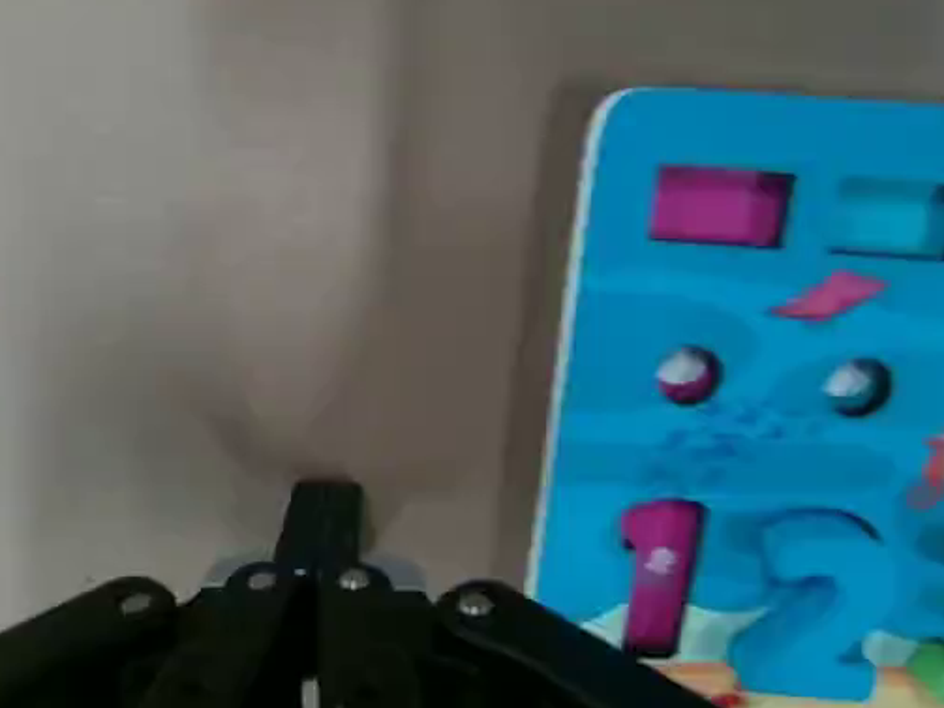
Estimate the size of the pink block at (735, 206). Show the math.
Real size ≈ 2.4 cm
Opposite edges: (653, 202), (786, 210)
Size in the image = √((786 - 653)² + (210 - 202)²) = 133 px
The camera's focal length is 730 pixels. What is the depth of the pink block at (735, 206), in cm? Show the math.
Depth = focal length · real size / size in the image = 730 · 2.4 / 133 = 13.2 cm
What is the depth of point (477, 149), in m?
0.14
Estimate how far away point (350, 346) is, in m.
0.15
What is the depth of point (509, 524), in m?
0.15
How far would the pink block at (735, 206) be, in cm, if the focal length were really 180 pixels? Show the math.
Depth = focal length · real size / size in the image = 180 · 2.4 / 133 = 3.2 cm
